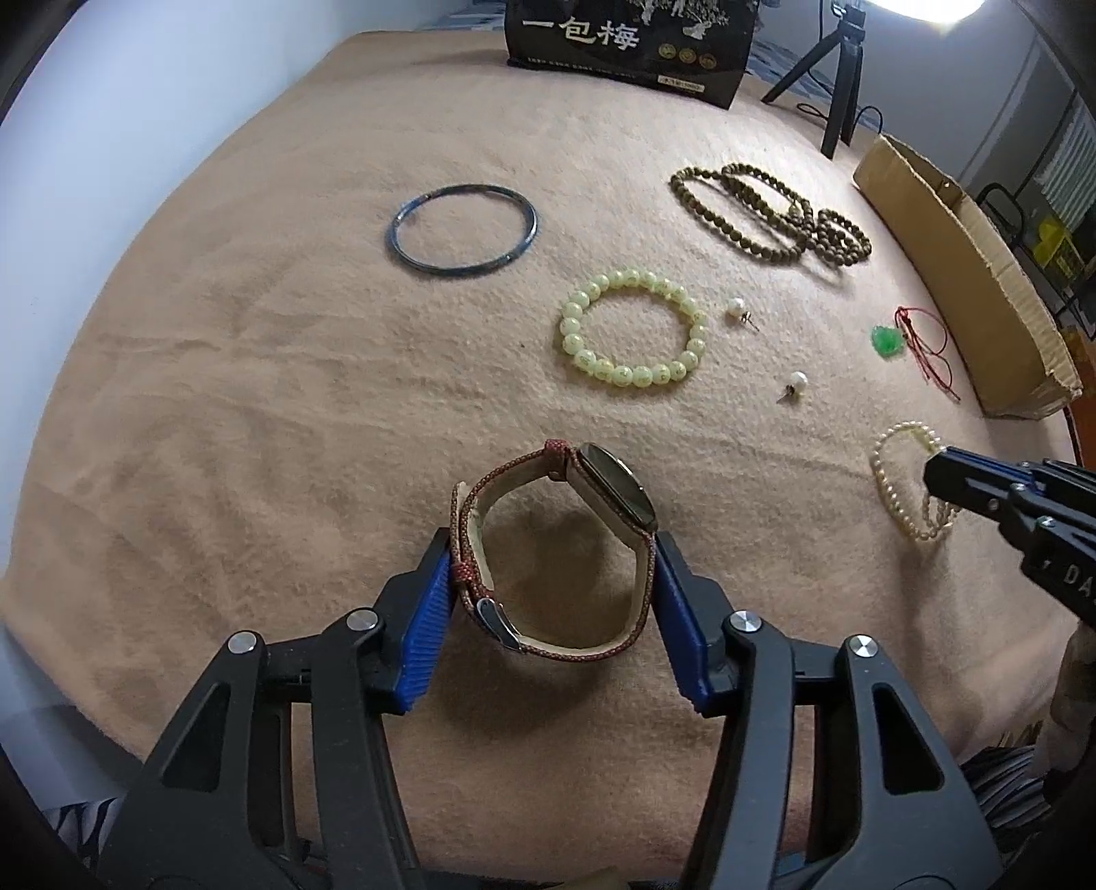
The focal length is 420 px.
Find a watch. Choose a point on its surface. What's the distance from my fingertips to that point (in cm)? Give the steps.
Where the fingertips would meet: at (549, 542), depth ~ 13.1 cm
Watch: at (599, 477), depth ~ 11.1 cm
Ahead = object depth - fingertip depth = 11.1 - 13.1 = -2.0 cm
Right of the fingertips ~ 1.3 cm
Down from the fingertips ~ -2.3 cm
Total distance = sqrt(ahead**2 + right**2 + down**2) = sqrt((-2.0)**2 + 1.3**2 + (-2.3)**2) = 3.3 cm
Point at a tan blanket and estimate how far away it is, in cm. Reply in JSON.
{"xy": [268, 412], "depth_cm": 13.8}
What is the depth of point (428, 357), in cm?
15.2
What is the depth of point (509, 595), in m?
0.12
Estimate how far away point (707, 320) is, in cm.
17.1
